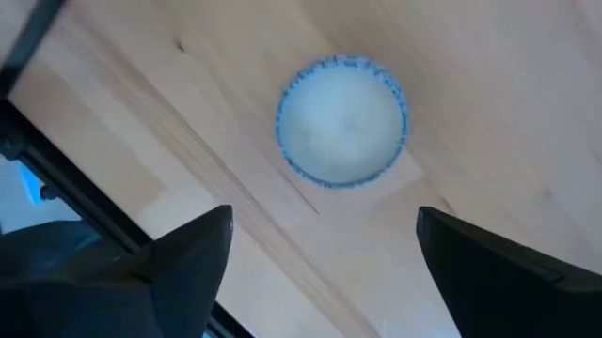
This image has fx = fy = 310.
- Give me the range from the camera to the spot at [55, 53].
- 18.5 cm
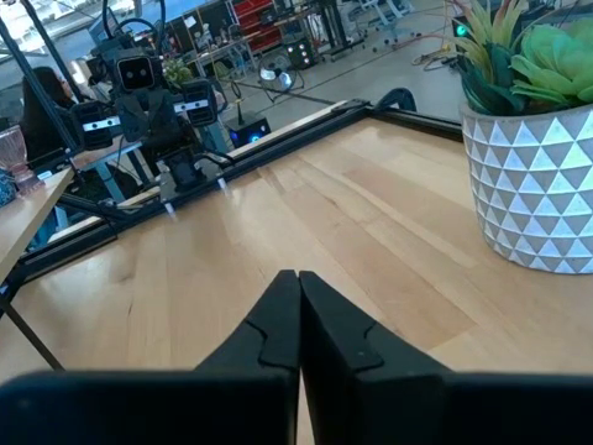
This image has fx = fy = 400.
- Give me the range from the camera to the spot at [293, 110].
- 342.2 cm
